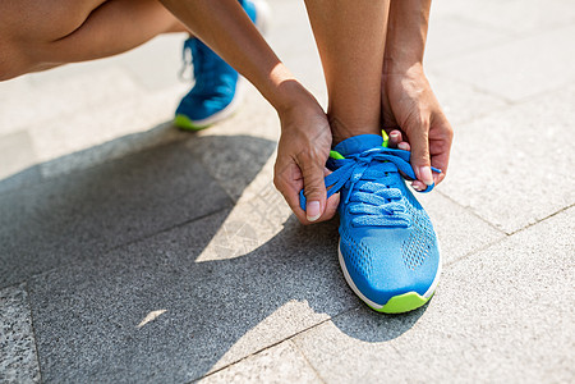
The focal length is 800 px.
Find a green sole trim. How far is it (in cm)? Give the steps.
Location: (403, 304)
Edges: (372, 309), (432, 296)
Apparent size = √((432 - 372)² + (309 - 296)²) = 61 px
Physical size ≈ 5.7 cm
Distance from the camera = focal length · physical size / apparent size = 800 · 5.7 / 61 = 74.8 cm
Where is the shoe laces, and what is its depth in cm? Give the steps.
Location: (372, 186)
Edges: (300, 191), (432, 188)
Apparent size = √((432 - 300)² + (191 - 188)²) = 132 px
Physical size ≈ 13.4 cm
Distance from the camera = focal length · physical size / apparent size = 800 · 13.4 / 132 = 81.2 cm
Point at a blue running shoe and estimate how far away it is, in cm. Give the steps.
Location: (382, 225)
Edges: (355, 136), (405, 311)
Apparent size = √((405 - 355)² + (311 - 136)²) = 182 px
Physical size ≈ 17.9 cm
Distance from the camera = focal length · physical size / apparent size = 800 · 17.9 / 182 = 78.7 cm
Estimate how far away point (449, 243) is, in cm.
83.0
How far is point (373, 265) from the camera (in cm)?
76.7
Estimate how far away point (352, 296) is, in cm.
77.9
